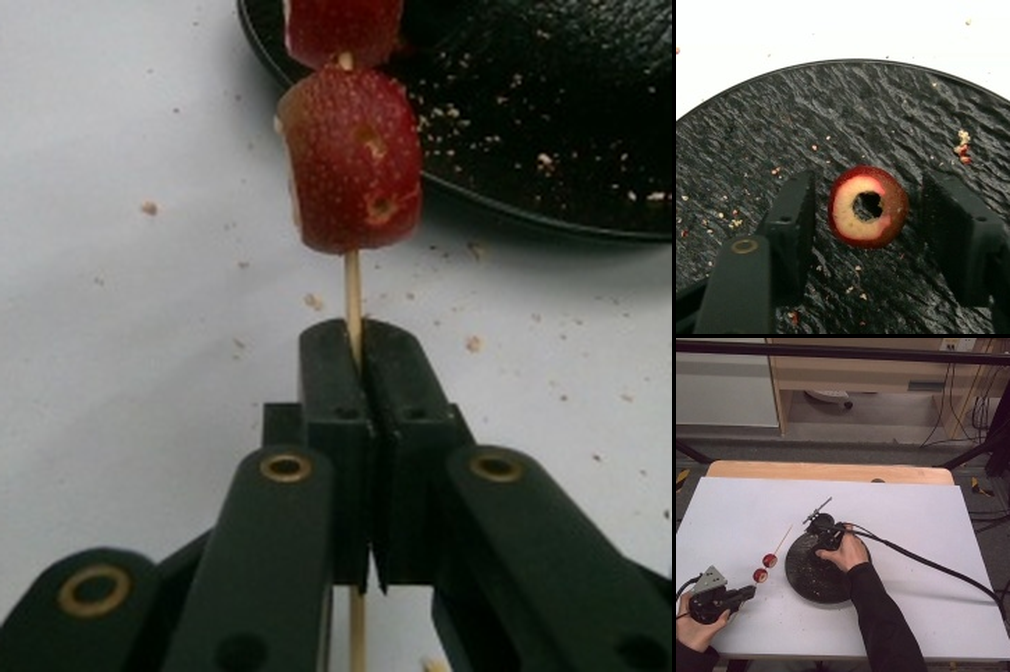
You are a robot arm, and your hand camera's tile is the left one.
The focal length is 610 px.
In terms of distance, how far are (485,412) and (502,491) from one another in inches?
3.54

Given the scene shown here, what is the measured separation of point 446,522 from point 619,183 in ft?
0.558

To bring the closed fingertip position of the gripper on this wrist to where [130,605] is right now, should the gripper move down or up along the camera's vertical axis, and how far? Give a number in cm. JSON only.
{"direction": "down", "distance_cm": 1.7}

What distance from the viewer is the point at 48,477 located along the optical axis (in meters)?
0.120

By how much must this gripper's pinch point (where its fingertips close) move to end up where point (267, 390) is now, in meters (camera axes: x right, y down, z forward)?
(-0.017, 0.005, 0.030)

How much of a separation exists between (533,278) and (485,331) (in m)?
0.030

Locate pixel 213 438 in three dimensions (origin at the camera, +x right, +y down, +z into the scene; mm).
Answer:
(-27, 23, 134)

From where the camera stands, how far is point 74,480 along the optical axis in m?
0.121

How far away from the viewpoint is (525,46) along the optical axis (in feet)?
0.845

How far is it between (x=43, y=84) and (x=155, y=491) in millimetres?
145

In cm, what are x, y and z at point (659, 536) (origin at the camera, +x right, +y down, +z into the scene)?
(7.4, 4.6, 14.5)

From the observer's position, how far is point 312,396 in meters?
0.083

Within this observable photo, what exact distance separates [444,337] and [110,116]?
12.5 centimetres

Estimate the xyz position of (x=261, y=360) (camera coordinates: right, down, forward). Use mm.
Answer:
(-19, 6, 149)

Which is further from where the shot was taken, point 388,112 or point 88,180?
point 88,180

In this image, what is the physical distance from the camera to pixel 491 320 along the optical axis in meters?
0.173

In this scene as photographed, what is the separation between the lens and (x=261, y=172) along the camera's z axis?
0.189m

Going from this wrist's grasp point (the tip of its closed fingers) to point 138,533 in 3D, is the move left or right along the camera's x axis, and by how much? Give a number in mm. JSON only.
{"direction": "left", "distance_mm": 40}

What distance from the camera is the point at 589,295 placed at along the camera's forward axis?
0.189 metres

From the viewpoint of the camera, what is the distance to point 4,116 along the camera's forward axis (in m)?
0.179

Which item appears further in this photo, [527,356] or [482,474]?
[527,356]

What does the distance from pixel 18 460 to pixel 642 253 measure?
0.194 metres

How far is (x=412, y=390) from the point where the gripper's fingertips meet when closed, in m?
0.032

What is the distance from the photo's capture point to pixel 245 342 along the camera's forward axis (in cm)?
15.1

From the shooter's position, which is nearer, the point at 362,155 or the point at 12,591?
the point at 362,155

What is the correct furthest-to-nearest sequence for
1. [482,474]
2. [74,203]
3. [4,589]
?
[74,203], [4,589], [482,474]

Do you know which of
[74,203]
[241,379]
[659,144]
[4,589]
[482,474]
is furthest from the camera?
[659,144]
